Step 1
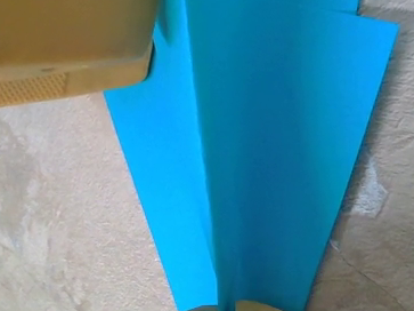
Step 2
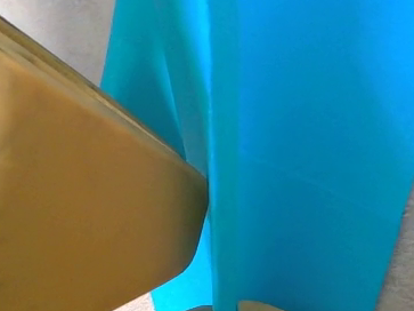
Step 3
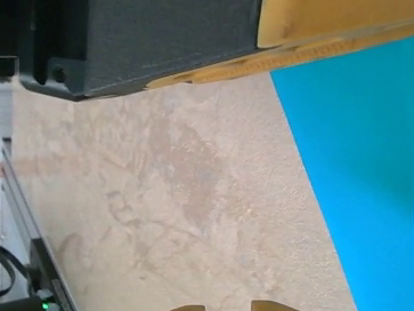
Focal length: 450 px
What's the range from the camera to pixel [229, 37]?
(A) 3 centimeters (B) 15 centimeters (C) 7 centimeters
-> (C) 7 centimeters
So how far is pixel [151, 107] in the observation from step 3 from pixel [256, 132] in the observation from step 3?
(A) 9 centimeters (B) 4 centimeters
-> (A) 9 centimeters
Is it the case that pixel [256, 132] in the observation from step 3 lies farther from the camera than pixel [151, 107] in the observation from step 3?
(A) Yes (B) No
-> (B) No
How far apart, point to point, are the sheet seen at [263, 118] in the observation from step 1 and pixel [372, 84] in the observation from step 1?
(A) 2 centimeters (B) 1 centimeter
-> (A) 2 centimeters
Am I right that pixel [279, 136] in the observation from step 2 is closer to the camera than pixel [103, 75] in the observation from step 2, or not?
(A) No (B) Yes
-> (B) Yes
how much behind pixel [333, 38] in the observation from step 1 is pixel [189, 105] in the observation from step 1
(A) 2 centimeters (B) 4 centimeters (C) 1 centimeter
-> (A) 2 centimeters
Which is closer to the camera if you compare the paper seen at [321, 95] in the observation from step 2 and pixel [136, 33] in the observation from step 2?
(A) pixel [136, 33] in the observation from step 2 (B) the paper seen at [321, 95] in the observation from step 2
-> (B) the paper seen at [321, 95] in the observation from step 2
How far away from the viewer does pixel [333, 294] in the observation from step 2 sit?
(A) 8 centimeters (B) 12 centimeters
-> (A) 8 centimeters
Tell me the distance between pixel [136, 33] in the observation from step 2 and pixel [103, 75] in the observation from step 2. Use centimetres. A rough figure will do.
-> 2 centimeters
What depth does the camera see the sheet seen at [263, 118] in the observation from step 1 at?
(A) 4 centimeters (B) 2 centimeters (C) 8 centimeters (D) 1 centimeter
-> (C) 8 centimeters
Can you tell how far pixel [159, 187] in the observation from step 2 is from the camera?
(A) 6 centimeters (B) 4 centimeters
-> (A) 6 centimeters
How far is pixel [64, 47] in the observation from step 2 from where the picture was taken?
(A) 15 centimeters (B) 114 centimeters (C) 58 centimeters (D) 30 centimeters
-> (A) 15 centimeters
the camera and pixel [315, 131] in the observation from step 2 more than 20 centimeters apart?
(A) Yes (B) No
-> (B) No
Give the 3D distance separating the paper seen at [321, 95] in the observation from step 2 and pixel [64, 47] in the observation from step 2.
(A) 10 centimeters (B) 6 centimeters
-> (A) 10 centimeters
